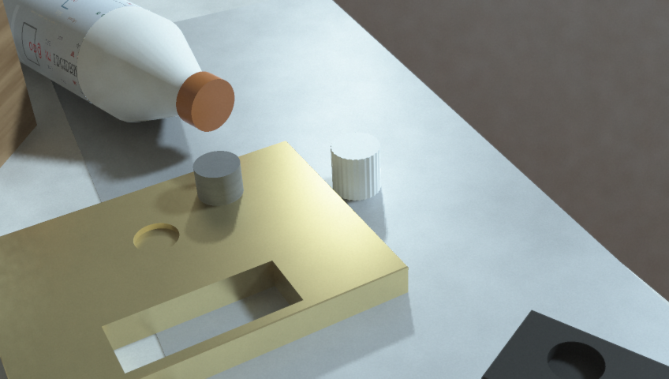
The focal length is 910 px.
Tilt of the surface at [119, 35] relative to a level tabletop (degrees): 34
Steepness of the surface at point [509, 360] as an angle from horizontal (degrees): 0
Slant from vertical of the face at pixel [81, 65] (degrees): 19
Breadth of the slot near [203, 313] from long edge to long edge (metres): 0.030
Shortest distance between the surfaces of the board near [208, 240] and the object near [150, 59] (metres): 0.026
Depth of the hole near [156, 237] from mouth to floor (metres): 0.003
